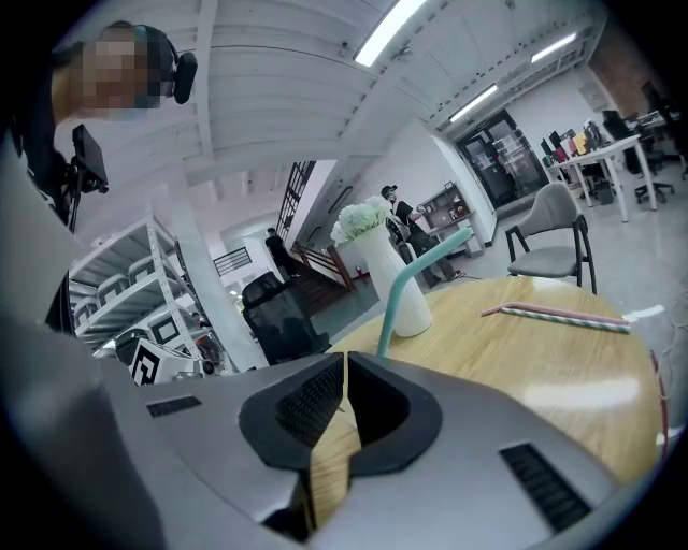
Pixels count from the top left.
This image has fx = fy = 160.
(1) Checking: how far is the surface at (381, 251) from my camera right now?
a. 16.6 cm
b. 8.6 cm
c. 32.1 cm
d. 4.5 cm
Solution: c. 32.1 cm
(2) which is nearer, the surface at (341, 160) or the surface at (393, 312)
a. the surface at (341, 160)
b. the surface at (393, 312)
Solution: b. the surface at (393, 312)
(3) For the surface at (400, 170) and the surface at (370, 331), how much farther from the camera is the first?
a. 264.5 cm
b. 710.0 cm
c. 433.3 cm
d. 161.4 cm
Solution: a. 264.5 cm
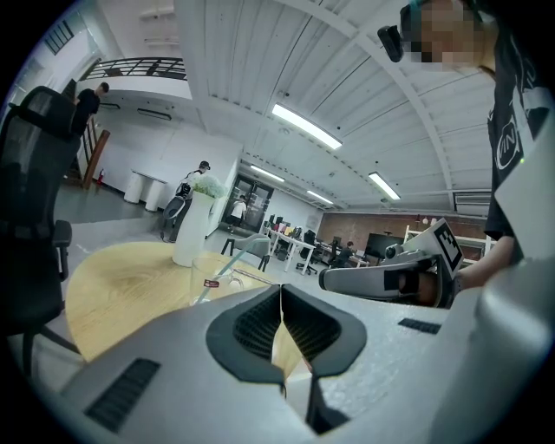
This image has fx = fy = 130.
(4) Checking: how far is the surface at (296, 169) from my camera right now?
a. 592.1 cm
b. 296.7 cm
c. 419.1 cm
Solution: c. 419.1 cm
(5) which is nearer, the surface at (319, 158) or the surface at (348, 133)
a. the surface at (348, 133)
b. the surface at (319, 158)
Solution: a. the surface at (348, 133)
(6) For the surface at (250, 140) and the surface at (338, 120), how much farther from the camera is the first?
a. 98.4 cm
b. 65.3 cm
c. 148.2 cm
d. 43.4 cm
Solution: c. 148.2 cm
